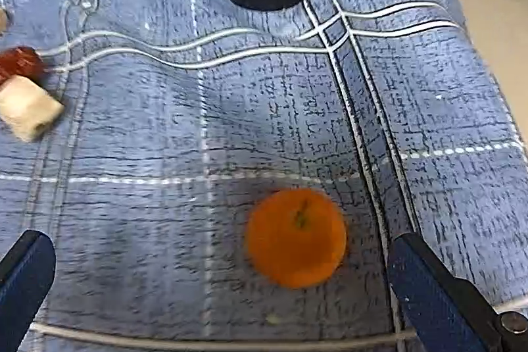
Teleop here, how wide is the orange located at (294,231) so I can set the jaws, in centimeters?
Approx. 4 cm.
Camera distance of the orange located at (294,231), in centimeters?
Approx. 13 cm.
